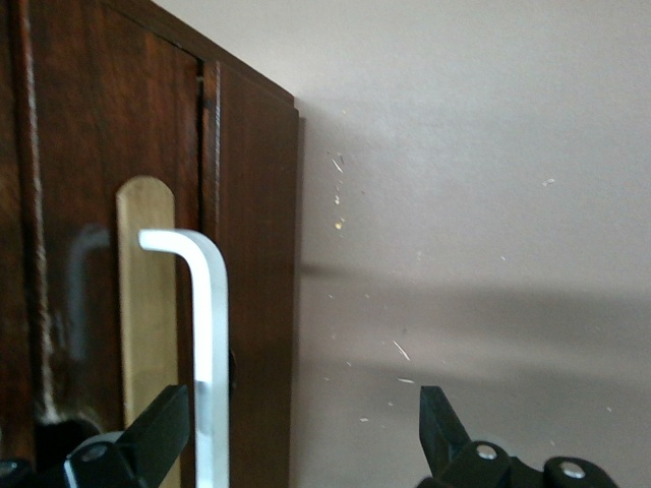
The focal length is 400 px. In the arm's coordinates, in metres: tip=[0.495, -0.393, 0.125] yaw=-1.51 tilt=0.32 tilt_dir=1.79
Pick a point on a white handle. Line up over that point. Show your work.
White handle: pixel (190, 244)
Going straight down, the gripper lands at: (371, 308)
Gap right in the picture ≈ -0.035 m
Gap up in the picture ≈ 0.066 m
Picture right, in the arm's axes = (cos(yaw), sin(yaw)) = (cos(-1.51), sin(-1.51)) = (0.061, -0.998)
Picture up, in the arm's axes = (-sin(yaw), cos(yaw)) = (0.998, 0.061)
Move = gap right × picture right + gap up × picture up = -0.035 × (0.061, -0.998) + 0.066 × (0.998, 0.061) = (0.064, 0.039) m
Target = tip + move = (0.495, -0.393) + (0.064, 0.039) = (0.559, -0.354) m
Length of the move = √(0.064² + 0.039²) = 0.075 m
Lined up already (within 0.02 m)? 0.075 ≥ 0.02, so no
